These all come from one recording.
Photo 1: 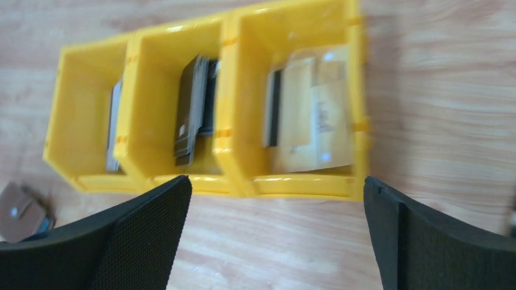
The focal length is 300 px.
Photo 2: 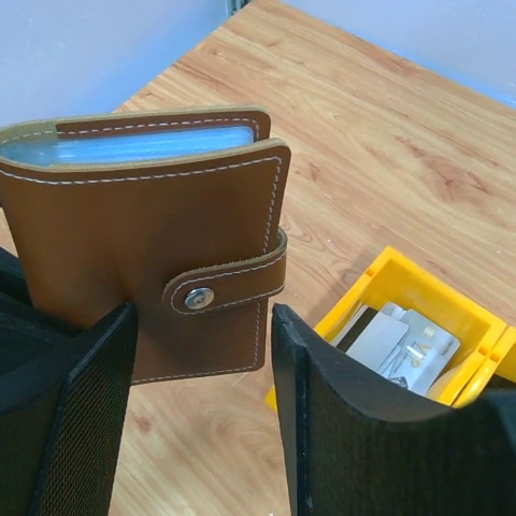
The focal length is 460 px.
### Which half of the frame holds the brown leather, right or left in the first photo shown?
Left

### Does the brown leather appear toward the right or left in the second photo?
Left

